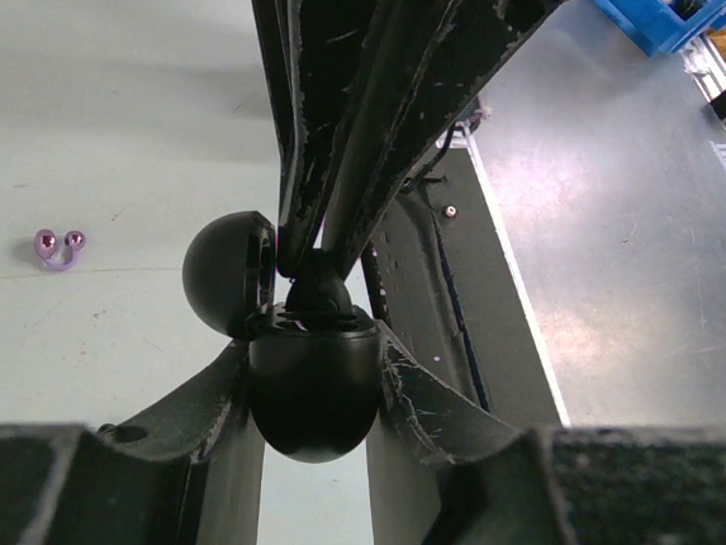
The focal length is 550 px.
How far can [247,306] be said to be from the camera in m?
0.097

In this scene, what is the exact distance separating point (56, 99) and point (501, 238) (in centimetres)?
36.5

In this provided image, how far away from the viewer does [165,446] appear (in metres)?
0.069

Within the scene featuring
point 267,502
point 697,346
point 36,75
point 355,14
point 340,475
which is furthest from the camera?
point 697,346

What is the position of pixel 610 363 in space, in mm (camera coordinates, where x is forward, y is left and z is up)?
(450, -196, -72)

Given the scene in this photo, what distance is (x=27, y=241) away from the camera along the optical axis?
1.084 feet

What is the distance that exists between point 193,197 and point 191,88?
4.18 inches

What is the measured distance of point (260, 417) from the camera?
0.311 ft

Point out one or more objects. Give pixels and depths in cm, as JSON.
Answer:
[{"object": "glossy black charging case", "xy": [314, 396], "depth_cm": 9.1}, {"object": "pale purple earbud", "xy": [57, 247], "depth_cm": 33.1}, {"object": "black earbud", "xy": [321, 294], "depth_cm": 11.8}]

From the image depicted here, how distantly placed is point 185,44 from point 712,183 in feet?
1.859

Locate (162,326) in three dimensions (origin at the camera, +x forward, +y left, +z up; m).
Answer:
(0.339, 0.128, -0.034)

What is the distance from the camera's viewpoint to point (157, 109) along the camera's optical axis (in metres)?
0.409

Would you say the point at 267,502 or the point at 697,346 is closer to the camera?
the point at 267,502

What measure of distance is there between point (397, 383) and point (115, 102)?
0.388m

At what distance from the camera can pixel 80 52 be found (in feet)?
1.336

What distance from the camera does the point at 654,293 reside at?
0.505m

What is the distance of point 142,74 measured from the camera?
0.419 m

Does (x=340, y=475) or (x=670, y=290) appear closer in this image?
(x=340, y=475)
